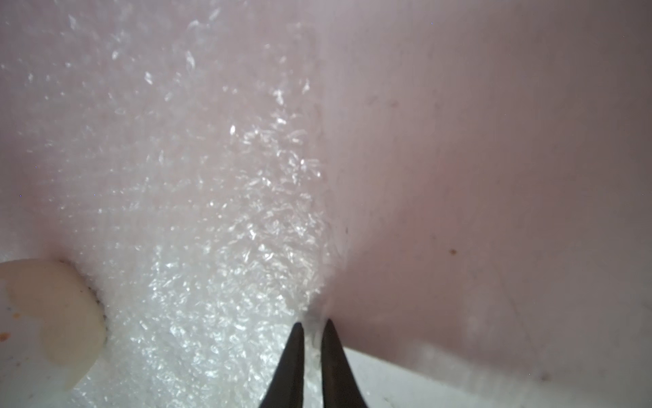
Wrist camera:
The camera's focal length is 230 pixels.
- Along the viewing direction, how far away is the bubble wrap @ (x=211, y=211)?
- Approx. 100 millimetres
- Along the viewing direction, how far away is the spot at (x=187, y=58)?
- Approx. 87 millimetres
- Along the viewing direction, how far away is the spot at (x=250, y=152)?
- Approx. 86 millimetres
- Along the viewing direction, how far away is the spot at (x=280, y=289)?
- Approx. 99 millimetres
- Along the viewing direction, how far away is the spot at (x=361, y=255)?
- Approx. 83 millimetres
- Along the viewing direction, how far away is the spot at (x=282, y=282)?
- Approx. 98 millimetres
